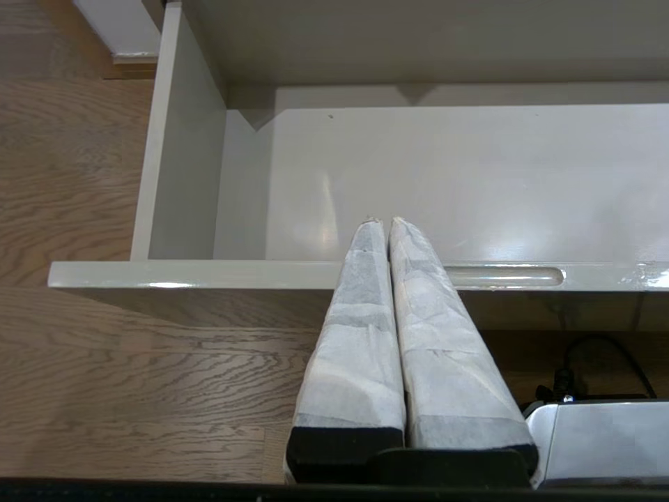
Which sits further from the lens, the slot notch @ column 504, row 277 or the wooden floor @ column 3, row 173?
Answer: wooden floor
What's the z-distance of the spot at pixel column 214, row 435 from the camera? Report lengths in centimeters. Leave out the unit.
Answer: 84.9
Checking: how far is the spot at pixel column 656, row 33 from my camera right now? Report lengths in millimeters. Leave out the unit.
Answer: 466
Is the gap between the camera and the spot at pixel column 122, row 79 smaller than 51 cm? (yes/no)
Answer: No.
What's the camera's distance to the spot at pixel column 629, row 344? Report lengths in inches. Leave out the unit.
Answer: 32.6
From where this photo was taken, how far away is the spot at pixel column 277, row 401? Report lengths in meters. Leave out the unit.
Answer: 0.856
